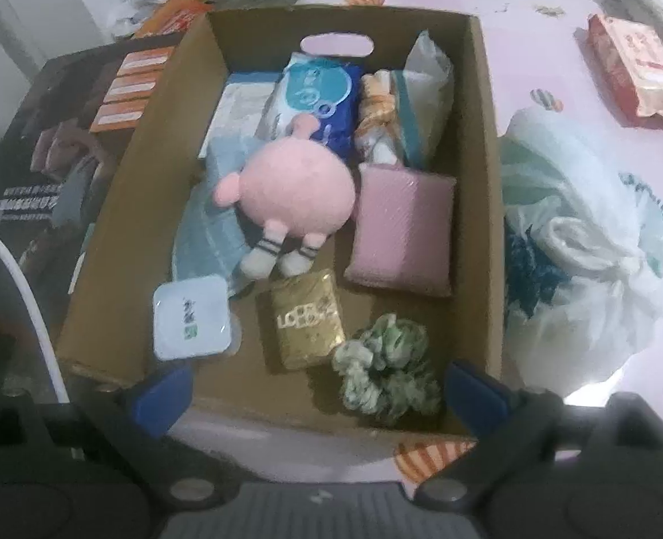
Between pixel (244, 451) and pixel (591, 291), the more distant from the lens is pixel (244, 451).
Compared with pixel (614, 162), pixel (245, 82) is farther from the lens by 15.9 cm.
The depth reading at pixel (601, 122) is 42.7 cm.
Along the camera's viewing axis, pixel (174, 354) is 30.2 cm out.
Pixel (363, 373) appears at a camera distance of 30.6 cm.
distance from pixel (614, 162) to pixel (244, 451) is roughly 40.7 cm
